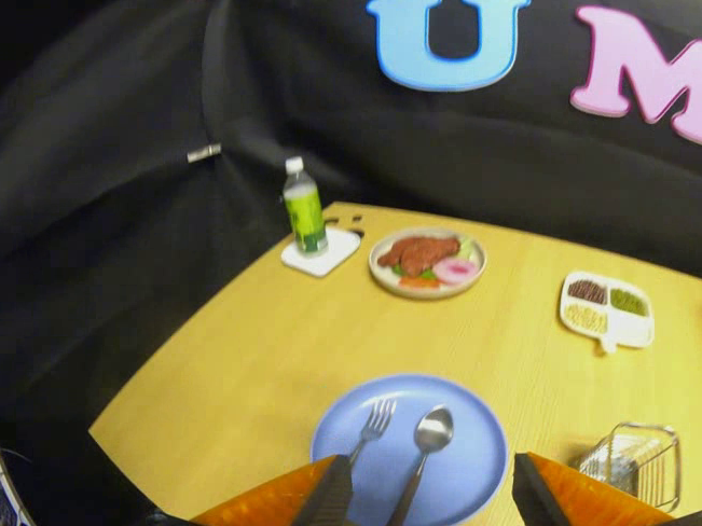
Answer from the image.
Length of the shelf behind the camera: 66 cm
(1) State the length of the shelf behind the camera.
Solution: 66 cm
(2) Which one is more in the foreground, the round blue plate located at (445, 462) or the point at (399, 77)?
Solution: the round blue plate located at (445, 462)
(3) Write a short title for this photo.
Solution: Robot gripper over a dining table
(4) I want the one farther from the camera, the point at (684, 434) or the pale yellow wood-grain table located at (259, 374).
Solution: the pale yellow wood-grain table located at (259, 374)
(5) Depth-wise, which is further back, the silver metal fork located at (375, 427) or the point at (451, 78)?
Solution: the point at (451, 78)
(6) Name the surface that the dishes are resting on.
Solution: A light wood-grain table
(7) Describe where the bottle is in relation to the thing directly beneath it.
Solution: The bottle is standing on a white coaster-like mat.
